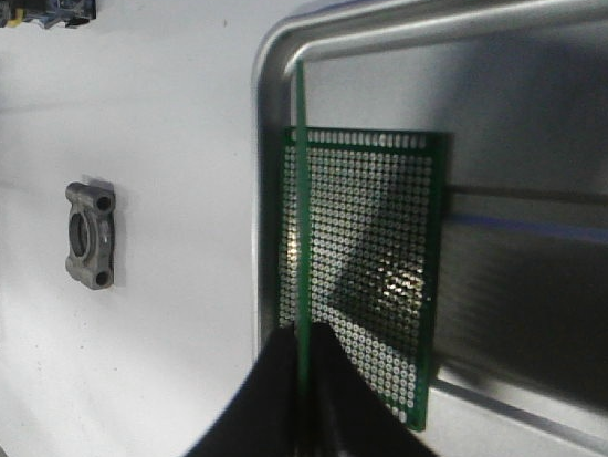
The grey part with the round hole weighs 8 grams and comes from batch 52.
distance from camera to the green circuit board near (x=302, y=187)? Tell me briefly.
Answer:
The green circuit board near (x=302, y=187) lies at roughly 4.8 inches from the camera.
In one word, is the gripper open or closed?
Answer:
Closed
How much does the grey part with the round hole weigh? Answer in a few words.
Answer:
8 grams
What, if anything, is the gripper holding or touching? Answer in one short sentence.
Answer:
It is holding a thin, flat green object seen edge-on.
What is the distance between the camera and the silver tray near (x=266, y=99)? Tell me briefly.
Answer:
From where the picture was taken, the silver tray near (x=266, y=99) is about 6.9 inches away.
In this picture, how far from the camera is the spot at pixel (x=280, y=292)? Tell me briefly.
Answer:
In this image, the depth of the spot at pixel (x=280, y=292) is roughly 7.3 inches.
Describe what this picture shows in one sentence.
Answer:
A blurry dark gripper holds a thin green piece above a silver metal tray with a green perforated circuit board in it, while a grey part with a round hole sits on the white surface to the left.
